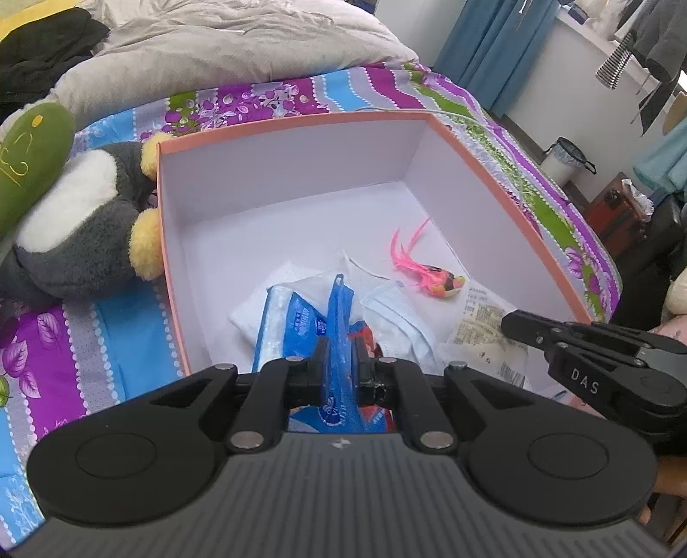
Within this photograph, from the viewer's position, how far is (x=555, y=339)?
161 mm

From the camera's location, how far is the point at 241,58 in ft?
1.404

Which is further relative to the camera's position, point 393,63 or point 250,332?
point 393,63

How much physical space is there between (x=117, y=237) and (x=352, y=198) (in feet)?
0.905

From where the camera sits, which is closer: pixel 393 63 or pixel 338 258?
pixel 338 258

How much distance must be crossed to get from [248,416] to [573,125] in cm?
225.0

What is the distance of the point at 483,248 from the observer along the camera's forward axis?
334 millimetres

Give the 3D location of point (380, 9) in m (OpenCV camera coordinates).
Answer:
(0.201, -1.405, 1.309)

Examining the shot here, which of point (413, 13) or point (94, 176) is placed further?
point (413, 13)

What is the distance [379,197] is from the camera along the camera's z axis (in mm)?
407

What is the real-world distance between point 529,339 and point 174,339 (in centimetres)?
29.1

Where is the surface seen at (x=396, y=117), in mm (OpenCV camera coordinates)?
(60, -172, 332)

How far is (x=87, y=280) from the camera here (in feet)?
0.653

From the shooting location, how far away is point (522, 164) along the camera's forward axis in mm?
566

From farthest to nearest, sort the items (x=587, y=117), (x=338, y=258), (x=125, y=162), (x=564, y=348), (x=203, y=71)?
(x=587, y=117), (x=203, y=71), (x=338, y=258), (x=125, y=162), (x=564, y=348)

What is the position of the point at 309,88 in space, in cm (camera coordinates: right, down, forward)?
(-5.8, -31.1, 48.9)

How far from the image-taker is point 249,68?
44.3cm

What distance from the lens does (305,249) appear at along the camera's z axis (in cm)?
34.5

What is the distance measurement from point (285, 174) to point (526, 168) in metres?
0.507

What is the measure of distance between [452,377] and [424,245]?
30.4 cm

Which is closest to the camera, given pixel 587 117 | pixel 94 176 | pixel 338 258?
pixel 94 176

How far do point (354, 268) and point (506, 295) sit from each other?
0.171m

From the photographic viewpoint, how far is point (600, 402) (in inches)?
4.15
